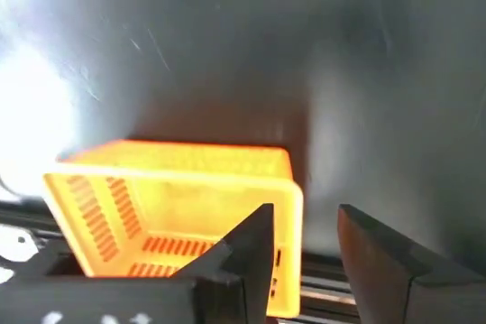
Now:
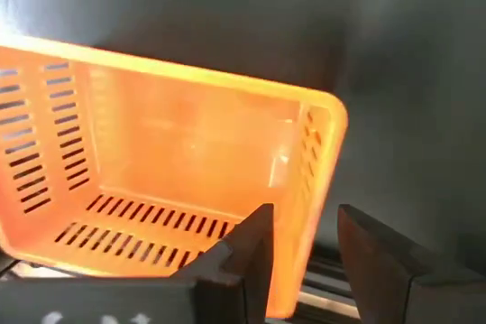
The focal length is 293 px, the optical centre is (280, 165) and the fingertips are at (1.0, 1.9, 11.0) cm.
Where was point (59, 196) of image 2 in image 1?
[123, 244]
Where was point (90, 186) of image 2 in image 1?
[142, 232]
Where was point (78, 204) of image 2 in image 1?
[136, 247]
